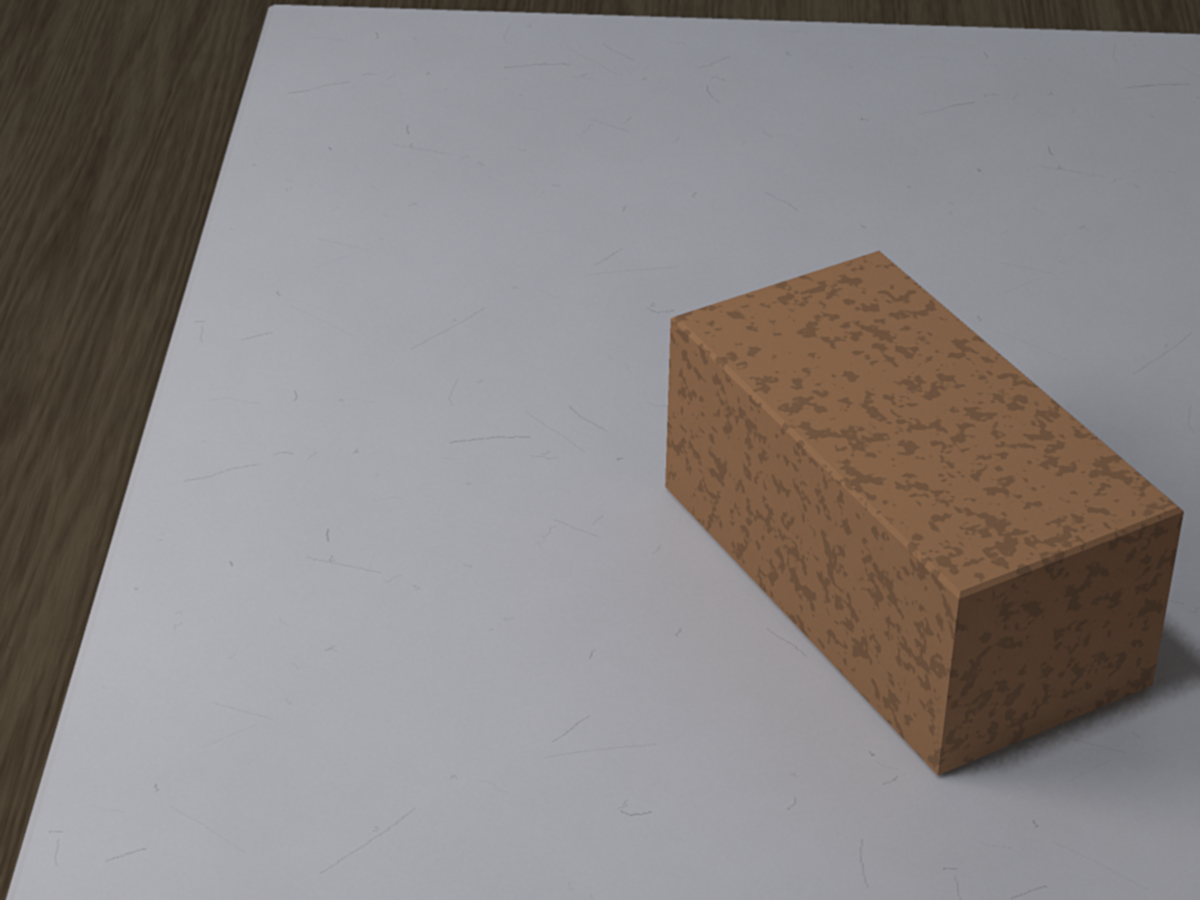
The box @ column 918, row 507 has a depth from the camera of 0.484 m.
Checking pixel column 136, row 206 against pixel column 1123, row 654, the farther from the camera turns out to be pixel column 136, row 206.
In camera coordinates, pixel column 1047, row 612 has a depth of 0.480 m.
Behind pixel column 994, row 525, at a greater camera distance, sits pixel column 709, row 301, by 0.130 m.
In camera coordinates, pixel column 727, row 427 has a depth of 0.523 m.
